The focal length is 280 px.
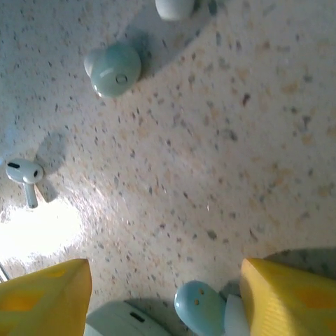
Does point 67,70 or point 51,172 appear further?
point 51,172

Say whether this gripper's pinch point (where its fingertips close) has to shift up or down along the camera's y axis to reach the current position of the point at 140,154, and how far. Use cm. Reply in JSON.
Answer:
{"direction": "up", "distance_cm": 4.1}

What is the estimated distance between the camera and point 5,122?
186 mm

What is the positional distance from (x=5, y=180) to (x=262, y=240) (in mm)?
198

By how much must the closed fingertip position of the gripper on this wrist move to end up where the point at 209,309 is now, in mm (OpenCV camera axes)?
(15, 12, -2)

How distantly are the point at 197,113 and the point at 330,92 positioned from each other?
0.127 feet

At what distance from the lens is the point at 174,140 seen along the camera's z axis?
0.101 m

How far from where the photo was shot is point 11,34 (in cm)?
15.8

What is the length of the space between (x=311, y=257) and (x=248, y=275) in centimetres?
1.9

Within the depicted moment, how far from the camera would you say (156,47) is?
9.8 cm

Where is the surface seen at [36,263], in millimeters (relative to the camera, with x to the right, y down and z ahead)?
(-99, 72, 202)

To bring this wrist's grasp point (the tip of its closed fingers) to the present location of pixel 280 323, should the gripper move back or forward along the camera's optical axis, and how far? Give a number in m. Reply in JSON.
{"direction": "back", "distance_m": 0.029}

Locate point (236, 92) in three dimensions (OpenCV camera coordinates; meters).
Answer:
(0.021, -0.023, 0.083)

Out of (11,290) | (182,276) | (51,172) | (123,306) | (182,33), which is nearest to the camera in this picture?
(11,290)

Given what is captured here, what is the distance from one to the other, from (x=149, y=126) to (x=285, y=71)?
0.170ft

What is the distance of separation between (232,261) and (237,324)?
0.063 ft

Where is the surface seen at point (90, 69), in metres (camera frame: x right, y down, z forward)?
(-0.030, -0.038, 0.105)

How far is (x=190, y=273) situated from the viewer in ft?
0.357

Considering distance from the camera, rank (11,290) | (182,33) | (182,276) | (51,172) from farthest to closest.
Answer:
(51,172)
(182,276)
(182,33)
(11,290)

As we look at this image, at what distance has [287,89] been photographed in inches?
2.93

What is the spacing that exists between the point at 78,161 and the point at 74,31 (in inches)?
2.43

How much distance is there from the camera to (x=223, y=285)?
100 millimetres

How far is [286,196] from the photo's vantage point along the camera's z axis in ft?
0.263

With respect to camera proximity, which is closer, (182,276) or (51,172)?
(182,276)

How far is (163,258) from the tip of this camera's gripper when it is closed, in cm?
2.4

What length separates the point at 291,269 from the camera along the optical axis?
0.261 feet
